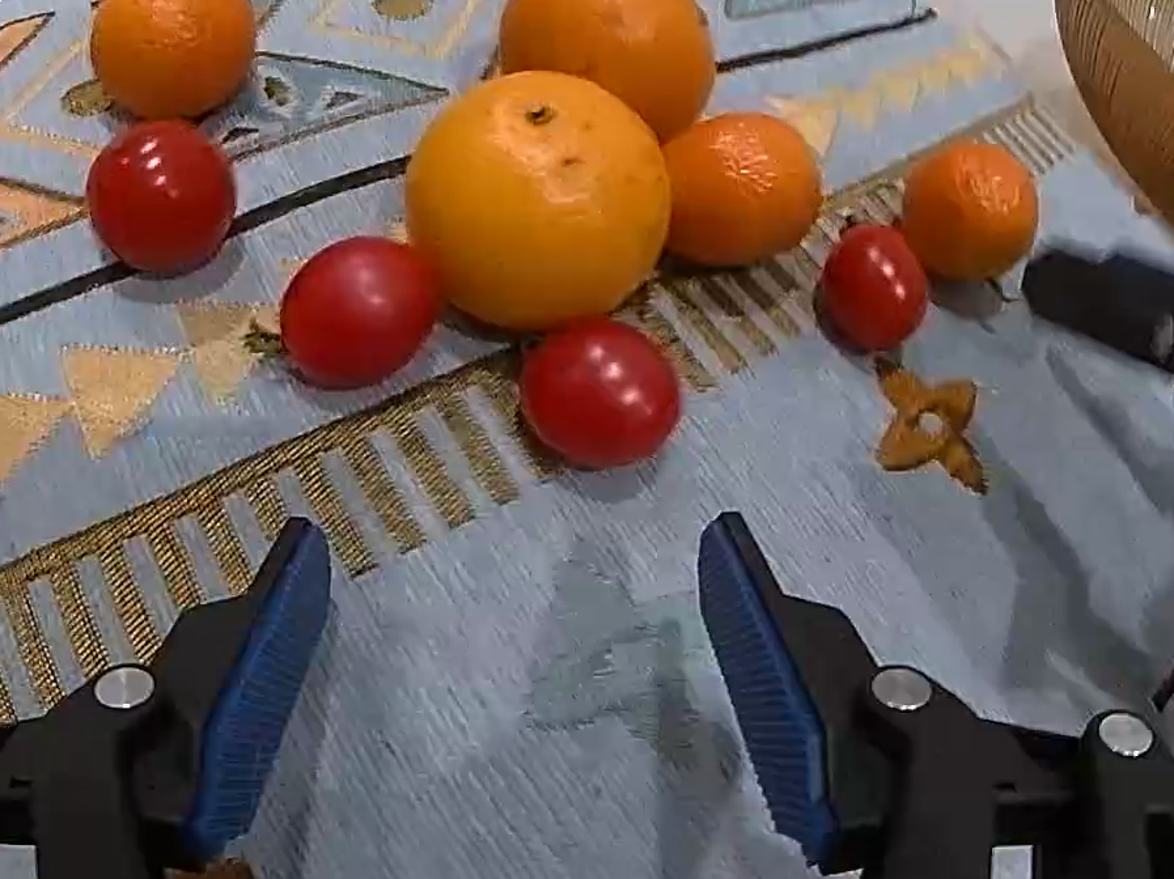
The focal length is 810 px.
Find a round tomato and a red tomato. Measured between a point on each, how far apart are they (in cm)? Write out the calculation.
Round tomato: at (157, 182), depth ≈ 15.4 cm
Red tomato: at (361, 306), depth ≈ 14.8 cm
Gap across the image ≈ 5.2 cm
Depth gap = 15.4 - 14.8 = 0.6 cm
Straight-line distance = √(gap across the image² + depth gap²) = √(5.2² + 0.6²) = 5.2 cm
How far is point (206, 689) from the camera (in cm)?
7.7
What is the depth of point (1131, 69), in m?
0.24
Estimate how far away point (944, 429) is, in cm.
18.2
